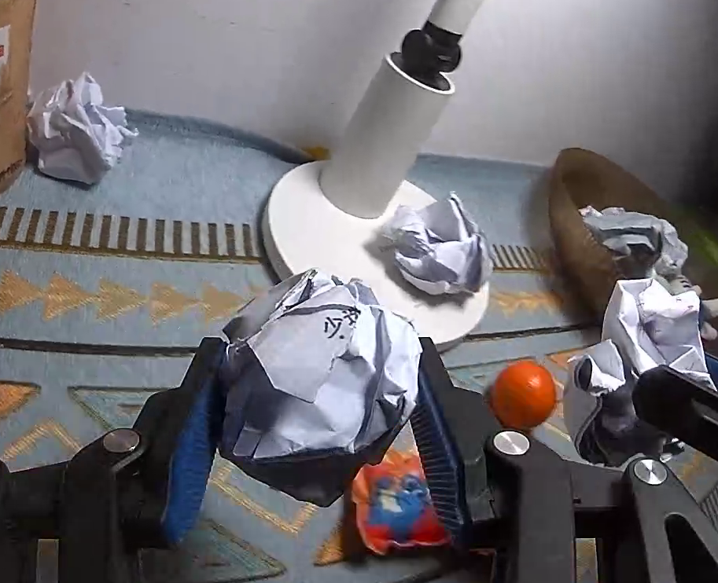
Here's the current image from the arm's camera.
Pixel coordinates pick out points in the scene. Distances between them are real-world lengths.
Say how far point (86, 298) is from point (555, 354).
31.2 cm
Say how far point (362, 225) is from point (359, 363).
21.9 cm
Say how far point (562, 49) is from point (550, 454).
38.9 cm
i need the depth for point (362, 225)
31.1 cm
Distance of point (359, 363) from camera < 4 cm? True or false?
False
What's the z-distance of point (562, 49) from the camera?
35.2 cm
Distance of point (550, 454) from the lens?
7.5 cm
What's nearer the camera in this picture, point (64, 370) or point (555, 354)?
Point (64, 370)
